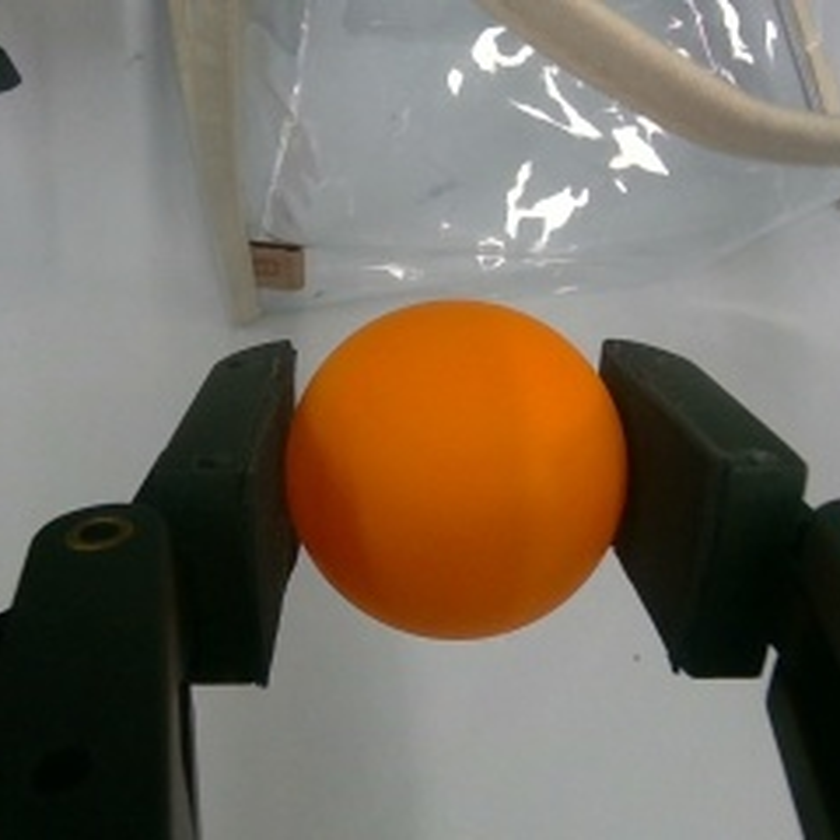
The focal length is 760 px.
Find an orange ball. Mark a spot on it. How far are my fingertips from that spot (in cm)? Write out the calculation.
Where the fingertips would meet: at (453, 478), depth ~ 11.2 cm
Orange ball: at (453, 442), depth ~ 8.7 cm
Ahead = object depth - fingertip depth = 8.7 - 11.2 = -2.5 cm
Right of the fingertips ~ -0.2 cm
Down from the fingertips ~ -0.6 cm
Distance = sqrt(ahead**2 + right**2 + down**2) = sqrt((-2.5)**2 + (-0.2)**2 + (-0.6)**2) = 2.6 cm
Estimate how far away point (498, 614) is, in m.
0.09
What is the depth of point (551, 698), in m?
0.27
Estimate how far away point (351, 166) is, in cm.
30.1
